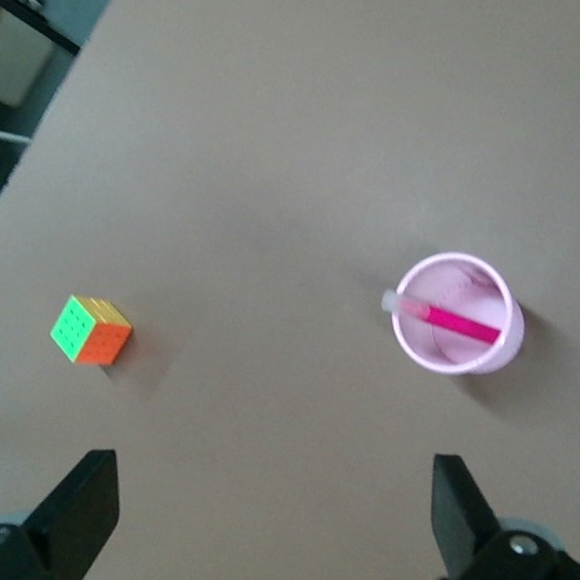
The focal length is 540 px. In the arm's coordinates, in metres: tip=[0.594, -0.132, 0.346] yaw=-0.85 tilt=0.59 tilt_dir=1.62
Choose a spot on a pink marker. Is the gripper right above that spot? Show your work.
Pink marker: pixel (402, 304)
Where the gripper would land: (487, 445)
Error right in the picture ≈ -0.034 m
Error up in the picture ≈ 0.108 m
Picture right, in the arm's axes = (cos(yaw), sin(yaw)) = (cos(-0.85), sin(-0.85)) = (0.660, -0.751)
Picture up, in the arm's axes = (-sin(yaw), cos(yaw)) = (0.751, 0.660)
Move = error right × picture right + error up × picture up = -0.034 × (0.660, -0.751) + 0.108 × (0.751, 0.660) = (0.059, 0.097) m
New position = tip + move = (0.594, -0.132) + (0.059, 0.097) = (0.653, -0.035) m
Length of the move = √(0.059² + 0.097²) = 0.114 m
Lined up (within 0.02 m)? 0.114 ≥ 0.02, so no
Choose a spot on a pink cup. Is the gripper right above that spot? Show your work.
Pink cup: pixel (453, 282)
Where the gripper would land: (487, 445)
Error right in the picture ≈ -0.010 m
Error up in the picture ≈ 0.140 m
Picture right, in the arm's axes = (cos(yaw), sin(yaw)) = (cos(-0.85), sin(-0.85)) = (0.660, -0.751)
Picture up, in the arm's axes = (-sin(yaw), cos(yaw)) = (0.751, 0.660)
Move = error right × picture right + error up × picture up = -0.010 × (0.660, -0.751) + 0.140 × (0.751, 0.660) = (0.099, 0.100) m
New position = tip + move = (0.594, -0.132) + (0.099, 0.100) = (0.693, -0.032) m
Length of the move = √(0.099² + 0.100²) = 0.141 m
Lined up (within 0.02 m)? 0.141 ≥ 0.02, so no
